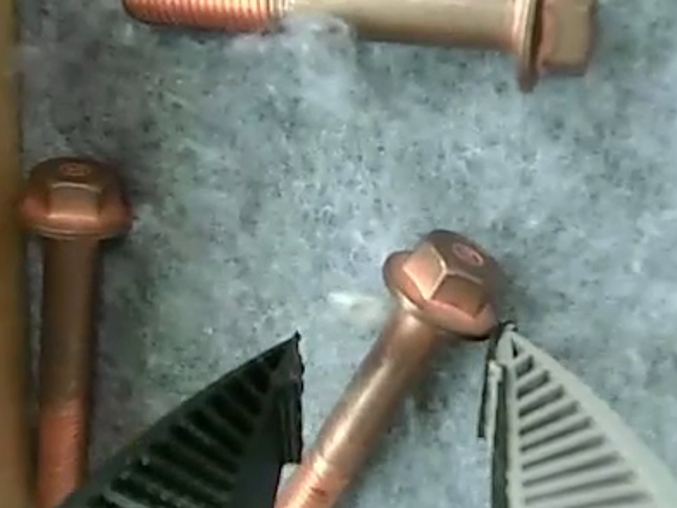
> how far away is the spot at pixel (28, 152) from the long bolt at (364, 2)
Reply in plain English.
Just about 2.8 in.
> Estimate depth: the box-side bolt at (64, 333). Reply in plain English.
I'd estimate 5.8 in.
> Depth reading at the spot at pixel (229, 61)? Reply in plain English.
5.2 in or so.
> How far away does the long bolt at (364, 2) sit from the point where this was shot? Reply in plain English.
The depth is 4.6 in.
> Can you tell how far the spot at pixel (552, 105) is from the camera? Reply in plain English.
Approximately 4.8 in.
